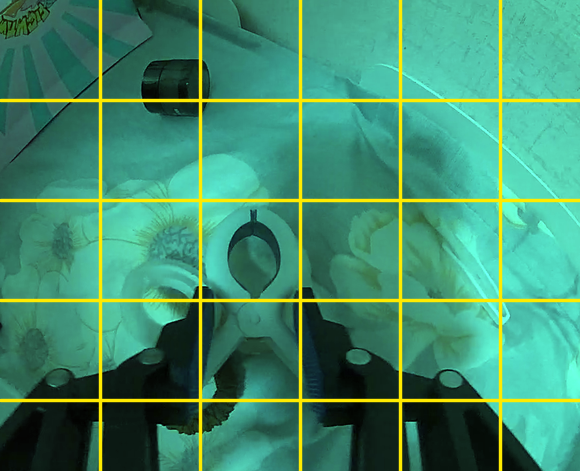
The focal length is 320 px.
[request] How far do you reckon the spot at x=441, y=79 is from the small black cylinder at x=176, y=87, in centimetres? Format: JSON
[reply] {"answer_cm": 14.0}
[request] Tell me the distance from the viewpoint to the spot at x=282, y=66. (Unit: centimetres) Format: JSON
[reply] {"answer_cm": 18.1}
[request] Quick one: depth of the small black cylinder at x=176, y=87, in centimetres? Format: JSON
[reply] {"answer_cm": 14.9}
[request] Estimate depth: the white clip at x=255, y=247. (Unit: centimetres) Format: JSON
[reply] {"answer_cm": 14.8}
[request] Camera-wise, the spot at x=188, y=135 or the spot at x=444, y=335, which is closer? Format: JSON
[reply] {"answer": "spot at x=444, y=335"}
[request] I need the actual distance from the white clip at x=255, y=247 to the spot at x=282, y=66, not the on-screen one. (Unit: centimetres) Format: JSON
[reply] {"answer_cm": 12.0}
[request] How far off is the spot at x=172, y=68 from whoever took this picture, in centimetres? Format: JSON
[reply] {"answer_cm": 14.8}
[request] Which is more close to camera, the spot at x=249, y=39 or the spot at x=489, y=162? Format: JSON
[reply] {"answer": "spot at x=489, y=162"}
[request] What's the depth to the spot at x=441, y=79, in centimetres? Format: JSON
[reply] {"answer_cm": 12.9}
